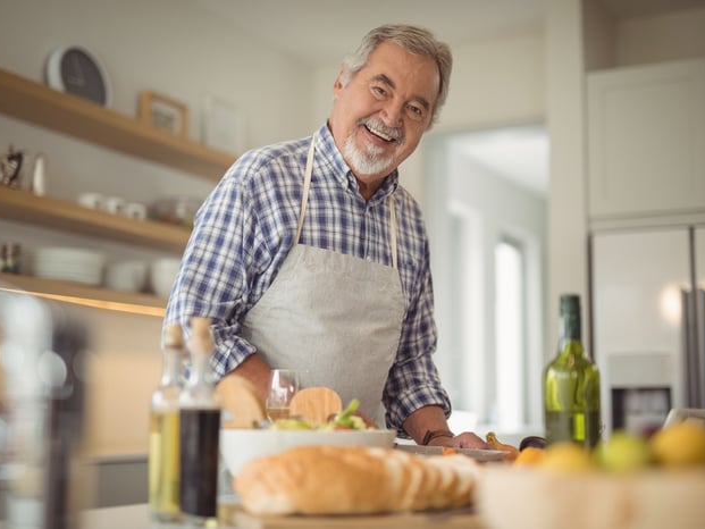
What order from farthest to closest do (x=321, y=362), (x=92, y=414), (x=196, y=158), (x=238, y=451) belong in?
1. (x=196, y=158)
2. (x=321, y=362)
3. (x=238, y=451)
4. (x=92, y=414)

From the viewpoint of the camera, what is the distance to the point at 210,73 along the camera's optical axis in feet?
15.5

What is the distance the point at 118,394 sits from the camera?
4071 mm

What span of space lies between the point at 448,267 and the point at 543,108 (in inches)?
41.0

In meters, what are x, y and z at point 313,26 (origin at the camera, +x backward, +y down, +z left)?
(-4.92, -1.23, 0.20)

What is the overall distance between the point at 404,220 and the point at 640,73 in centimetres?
257

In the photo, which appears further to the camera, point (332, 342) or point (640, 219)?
point (640, 219)

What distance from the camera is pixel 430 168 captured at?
5.31 m

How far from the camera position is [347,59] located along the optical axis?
2.08m

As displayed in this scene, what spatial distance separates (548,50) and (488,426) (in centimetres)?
288

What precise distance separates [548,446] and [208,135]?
11.8ft

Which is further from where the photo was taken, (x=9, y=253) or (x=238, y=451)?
(x=9, y=253)

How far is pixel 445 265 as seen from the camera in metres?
5.31

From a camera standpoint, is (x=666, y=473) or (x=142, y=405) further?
(x=142, y=405)

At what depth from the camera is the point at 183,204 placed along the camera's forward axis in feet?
13.4

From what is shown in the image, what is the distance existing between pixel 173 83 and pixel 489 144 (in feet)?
9.68

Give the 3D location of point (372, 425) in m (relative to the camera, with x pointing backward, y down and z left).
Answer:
(-1.26, 0.21, -0.03)

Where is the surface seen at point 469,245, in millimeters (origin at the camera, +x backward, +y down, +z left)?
(-7127, -141, -878)

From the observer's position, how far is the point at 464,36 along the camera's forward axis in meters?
5.03

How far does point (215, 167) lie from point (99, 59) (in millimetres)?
693

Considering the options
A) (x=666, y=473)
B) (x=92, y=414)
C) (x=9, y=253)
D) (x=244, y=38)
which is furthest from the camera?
(x=244, y=38)

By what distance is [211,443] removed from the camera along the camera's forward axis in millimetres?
978

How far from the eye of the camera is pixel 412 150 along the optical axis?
2106mm
